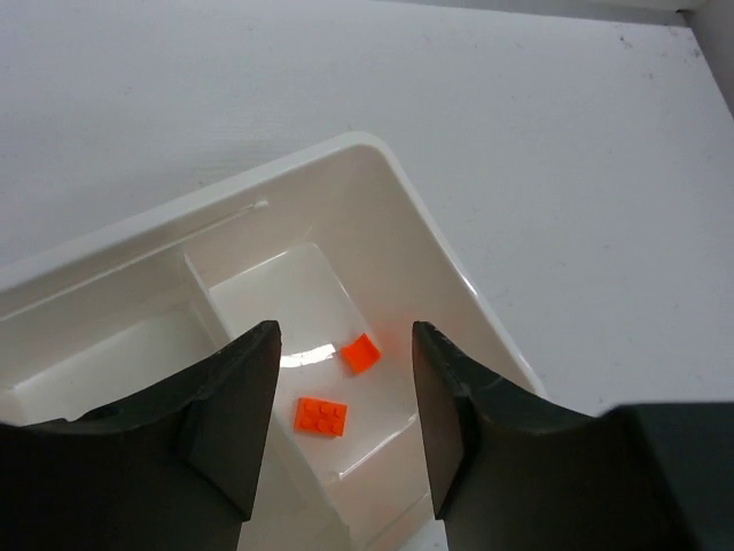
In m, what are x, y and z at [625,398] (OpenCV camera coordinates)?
(0.177, 0.081, 0.308)

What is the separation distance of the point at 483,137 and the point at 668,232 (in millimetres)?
180

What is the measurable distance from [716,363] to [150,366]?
0.398m

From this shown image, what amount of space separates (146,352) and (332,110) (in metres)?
0.188

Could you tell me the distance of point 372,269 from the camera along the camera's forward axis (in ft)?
0.761

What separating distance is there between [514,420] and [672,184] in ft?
1.364

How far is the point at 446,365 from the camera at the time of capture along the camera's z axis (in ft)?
0.337

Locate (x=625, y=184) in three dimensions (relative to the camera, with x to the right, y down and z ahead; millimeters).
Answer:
(212, -81, 369)

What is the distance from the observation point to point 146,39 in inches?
10.61

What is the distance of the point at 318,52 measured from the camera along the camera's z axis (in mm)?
307

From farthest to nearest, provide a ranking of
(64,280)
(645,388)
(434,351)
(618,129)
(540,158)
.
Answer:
(618,129)
(540,158)
(645,388)
(64,280)
(434,351)

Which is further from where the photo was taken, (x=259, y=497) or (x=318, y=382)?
(x=318, y=382)

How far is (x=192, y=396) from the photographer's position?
8.4 centimetres

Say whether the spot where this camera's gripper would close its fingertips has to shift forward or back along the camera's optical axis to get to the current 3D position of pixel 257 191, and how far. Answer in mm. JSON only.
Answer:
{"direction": "forward", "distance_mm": 20}

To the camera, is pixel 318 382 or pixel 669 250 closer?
pixel 318 382

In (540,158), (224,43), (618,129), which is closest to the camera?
(224,43)

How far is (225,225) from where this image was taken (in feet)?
0.584

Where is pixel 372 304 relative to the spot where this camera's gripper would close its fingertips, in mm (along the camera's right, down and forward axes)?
(7, -4, 99)

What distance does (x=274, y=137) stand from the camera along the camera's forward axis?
0.913 ft

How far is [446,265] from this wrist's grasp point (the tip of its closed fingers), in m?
0.055

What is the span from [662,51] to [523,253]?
30.5 cm

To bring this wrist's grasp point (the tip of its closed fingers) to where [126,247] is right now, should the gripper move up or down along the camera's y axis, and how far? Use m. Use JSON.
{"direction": "up", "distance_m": 0.028}

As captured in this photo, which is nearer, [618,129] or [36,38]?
[36,38]

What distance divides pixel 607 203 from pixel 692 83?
0.207 m

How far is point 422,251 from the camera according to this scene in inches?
7.55

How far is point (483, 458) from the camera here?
0.066m

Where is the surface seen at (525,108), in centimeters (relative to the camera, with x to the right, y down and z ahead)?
(12.5, -13.8, 35.6)
